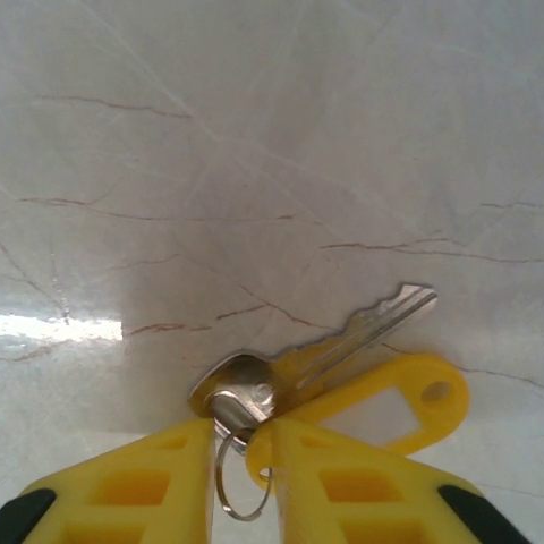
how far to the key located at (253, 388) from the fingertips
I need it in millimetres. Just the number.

12

